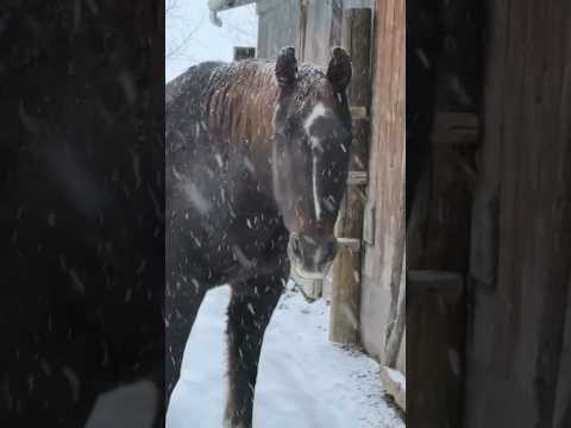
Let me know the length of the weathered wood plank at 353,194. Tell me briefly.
Roughly 1.65 m.
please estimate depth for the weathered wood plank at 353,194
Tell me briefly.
I'd estimate 4.72 m.
